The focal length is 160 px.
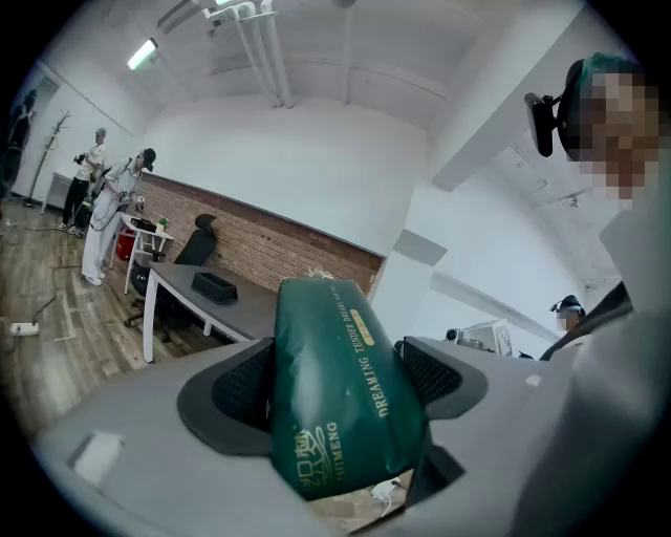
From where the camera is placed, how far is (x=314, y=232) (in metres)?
1.40

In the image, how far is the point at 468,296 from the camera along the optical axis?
127.4 cm

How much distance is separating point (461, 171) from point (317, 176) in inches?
45.57

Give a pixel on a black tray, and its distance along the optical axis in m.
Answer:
(214, 286), 0.661 m

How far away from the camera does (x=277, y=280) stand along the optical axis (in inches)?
54.02

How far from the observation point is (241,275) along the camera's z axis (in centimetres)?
137.1

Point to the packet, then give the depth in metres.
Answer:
(341,389), 0.068 metres

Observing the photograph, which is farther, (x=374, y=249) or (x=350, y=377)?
(x=374, y=249)

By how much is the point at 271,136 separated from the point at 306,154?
51.2cm

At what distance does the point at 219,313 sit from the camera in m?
0.61

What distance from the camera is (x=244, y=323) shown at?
0.64 m

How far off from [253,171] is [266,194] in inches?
13.13

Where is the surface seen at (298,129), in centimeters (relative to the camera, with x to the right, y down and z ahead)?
(-40.3, -145.8, 134.0)

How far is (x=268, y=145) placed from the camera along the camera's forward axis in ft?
4.34

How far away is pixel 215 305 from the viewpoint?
0.65m

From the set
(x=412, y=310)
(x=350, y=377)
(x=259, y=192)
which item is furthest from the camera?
(x=259, y=192)

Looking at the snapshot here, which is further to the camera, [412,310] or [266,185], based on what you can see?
[266,185]

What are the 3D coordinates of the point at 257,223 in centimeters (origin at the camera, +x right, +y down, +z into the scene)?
(-75.7, -41.9, 140.2)

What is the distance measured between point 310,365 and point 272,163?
1738 millimetres
